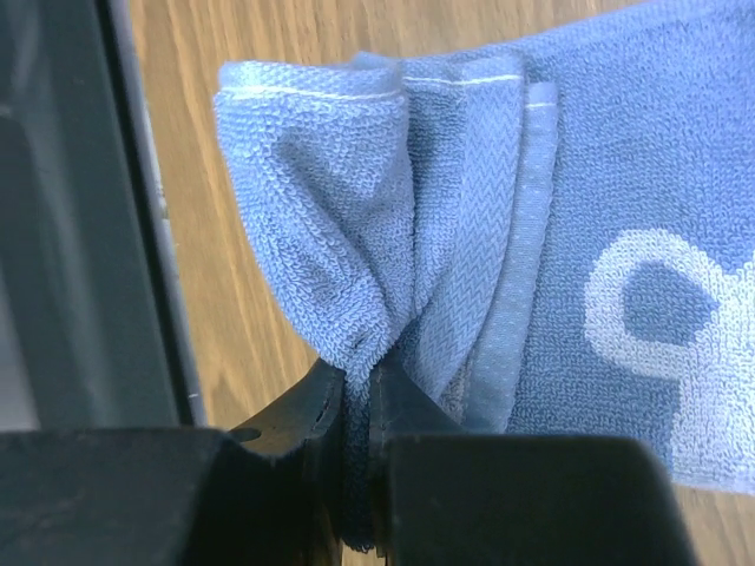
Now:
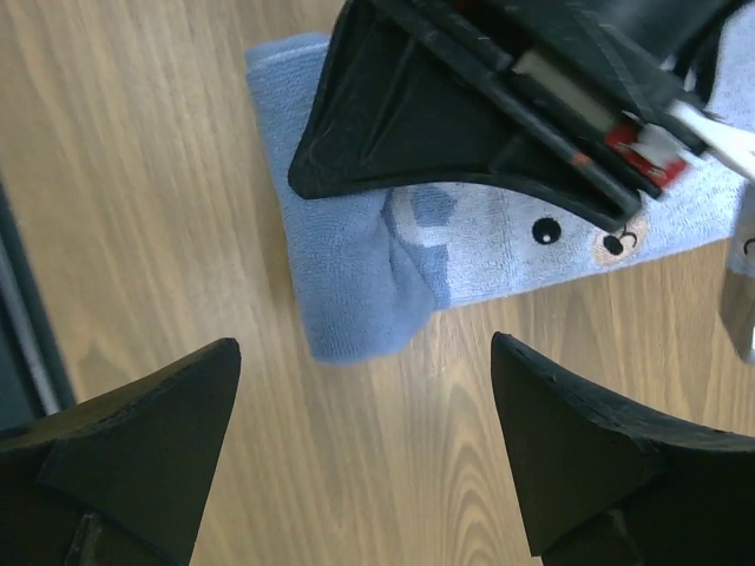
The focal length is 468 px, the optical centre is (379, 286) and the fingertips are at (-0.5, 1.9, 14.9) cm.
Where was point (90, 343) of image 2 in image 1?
[220, 373]
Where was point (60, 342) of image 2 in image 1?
[197, 366]
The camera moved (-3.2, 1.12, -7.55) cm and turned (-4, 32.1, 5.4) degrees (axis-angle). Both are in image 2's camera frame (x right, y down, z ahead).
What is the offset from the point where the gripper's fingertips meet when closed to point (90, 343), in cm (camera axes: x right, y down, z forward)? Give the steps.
In image 1: (220, 373)
Lens distortion: small
With the camera's turn undone = (220, 373) rotated by (4, -32.1, -5.4) degrees = (-174, 410)
Parallax in x = -174 − 90 = -264 px
Pixels from centre = -174 − 379 = -553 px
Depth = (focal length × move right − pixels from centre × move ahead) / parallax = (468 × (-3.2) − (-553) × (-7.55)) / (-264) = (-1497.6 − 4175.15) / (-264) = -5672.75 / (-264) = 21.5 cm
Right of the camera ≈ -13.5 cm
Down from the camera ≈ 2.7 cm
From the fingertips = (right, down, depth) − fingertips = (-13.5, 2.7, 21.5) − (-0.5, 1.9, 14.9) = (-13.0, 0.8, 6.6) cm
Is that point where the fingertips would close? no
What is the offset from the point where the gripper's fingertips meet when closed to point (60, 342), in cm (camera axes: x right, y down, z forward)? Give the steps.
In image 1: (197, 366)
Lens distortion: small
With the camera's turn undone = (197, 366) rotated by (4, -32.1, -5.4) degrees = (-227, 408)
Parallax in x = -227 − 60 = -287 px
Pixels from centre = -227 − 379 = -606 px
Depth = (focal length × move right − pixels from centre × move ahead) / parallax = (468 × (-3.2) − (-606) × (-7.55)) / (-287) = (-1497.6 − 4575.3) / (-287) = -6072.9 / (-287) = 21.2 cm
Right of the camera ≈ -14.7 cm
Down from the camera ≈ 2.6 cm
From the fingertips = (right, down, depth) − fingertips = (-14.7, 2.6, 21.2) − (-0.5, 1.9, 14.9) = (-14.2, 0.7, 6.3) cm
Is that point where the fingertips would close? no
